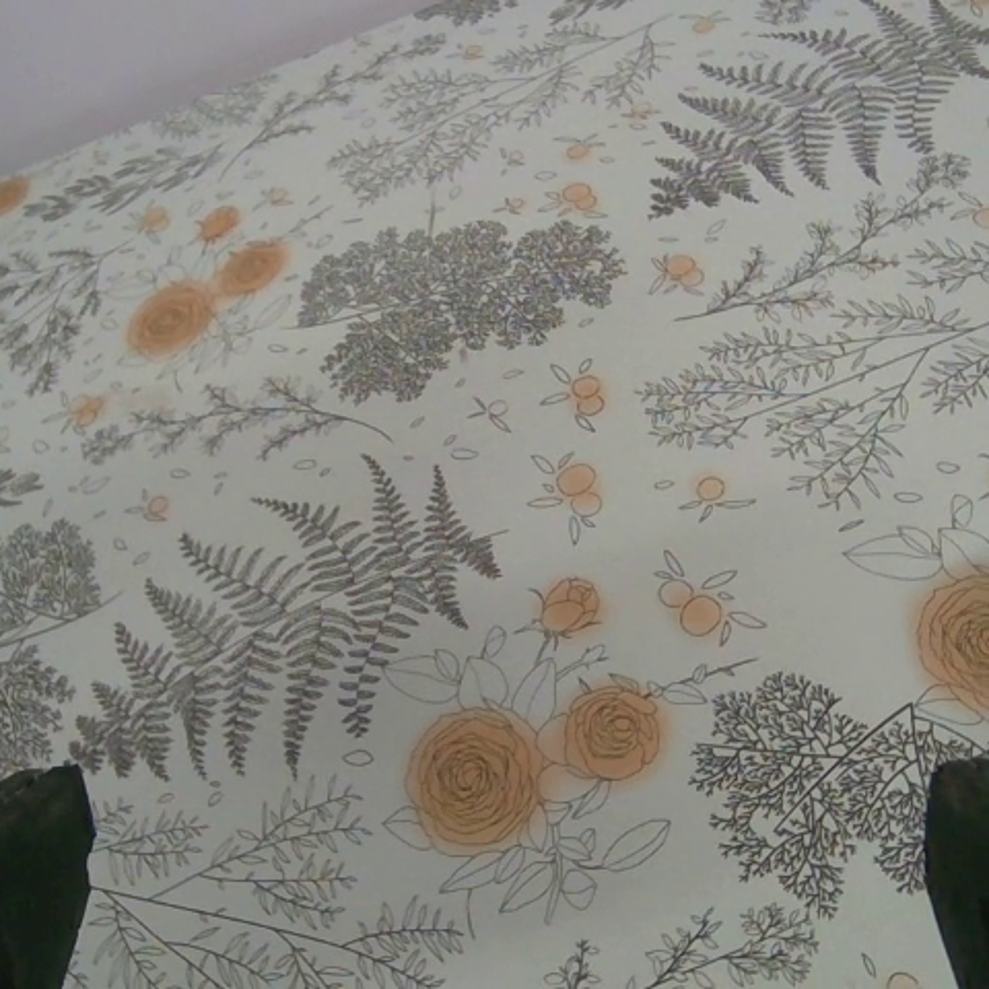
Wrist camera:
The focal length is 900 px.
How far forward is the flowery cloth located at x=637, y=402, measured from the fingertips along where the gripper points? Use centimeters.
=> 21.5 centimeters
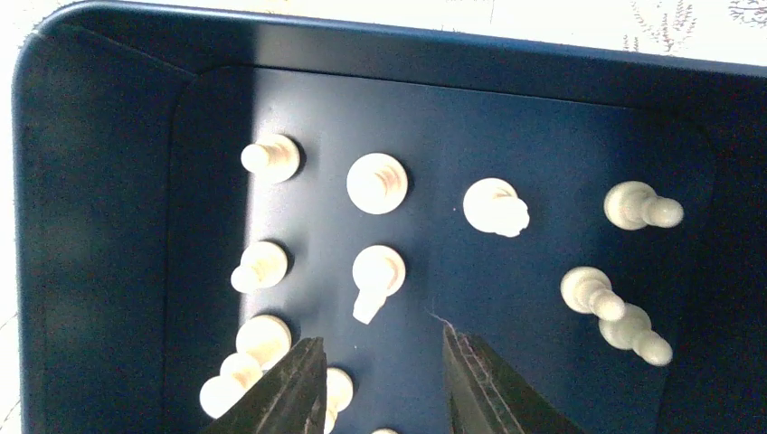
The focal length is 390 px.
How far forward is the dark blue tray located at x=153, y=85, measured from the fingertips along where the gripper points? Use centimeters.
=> 4.9 centimeters
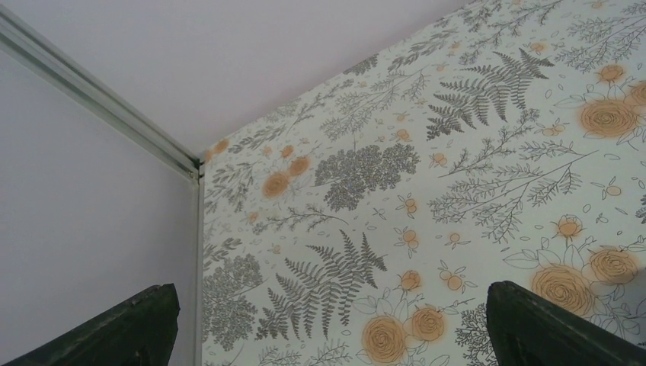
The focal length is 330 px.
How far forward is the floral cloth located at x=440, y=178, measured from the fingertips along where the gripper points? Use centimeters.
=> 24.4 centimeters
